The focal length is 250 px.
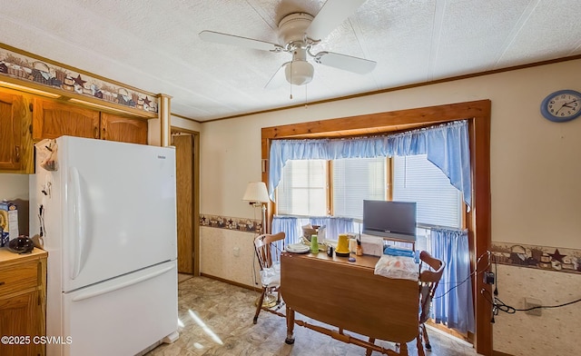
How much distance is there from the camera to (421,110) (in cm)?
225

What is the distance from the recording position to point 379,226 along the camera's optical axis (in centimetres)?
244

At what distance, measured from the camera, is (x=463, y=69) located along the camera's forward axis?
77.4 inches

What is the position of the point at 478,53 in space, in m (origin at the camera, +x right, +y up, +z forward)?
(1.28, 0.85, 1.70)

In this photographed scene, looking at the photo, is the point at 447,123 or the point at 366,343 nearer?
the point at 366,343

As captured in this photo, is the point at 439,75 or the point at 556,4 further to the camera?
the point at 439,75

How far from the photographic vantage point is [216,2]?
121 cm

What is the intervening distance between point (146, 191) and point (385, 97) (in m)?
2.29

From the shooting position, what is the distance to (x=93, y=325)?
1683 millimetres

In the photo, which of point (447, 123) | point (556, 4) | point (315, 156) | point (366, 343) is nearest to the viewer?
point (556, 4)

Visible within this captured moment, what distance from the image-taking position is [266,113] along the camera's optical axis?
313cm

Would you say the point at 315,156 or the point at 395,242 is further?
the point at 315,156

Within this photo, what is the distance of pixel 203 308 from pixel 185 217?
1.45 m

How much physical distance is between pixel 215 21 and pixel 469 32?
145 cm

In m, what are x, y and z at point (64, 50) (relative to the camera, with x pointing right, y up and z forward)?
(-1.48, 0.84, 1.64)

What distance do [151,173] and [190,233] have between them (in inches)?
77.0

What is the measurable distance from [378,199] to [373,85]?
1206mm

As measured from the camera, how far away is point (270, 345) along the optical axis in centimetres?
215

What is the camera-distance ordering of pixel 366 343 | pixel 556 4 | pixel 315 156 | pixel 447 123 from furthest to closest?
pixel 315 156, pixel 447 123, pixel 366 343, pixel 556 4

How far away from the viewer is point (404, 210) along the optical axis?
2.32 metres

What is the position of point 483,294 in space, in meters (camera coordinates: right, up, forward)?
(1.55, -0.94, 2.00)

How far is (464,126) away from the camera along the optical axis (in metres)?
2.13

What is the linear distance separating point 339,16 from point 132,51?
139cm
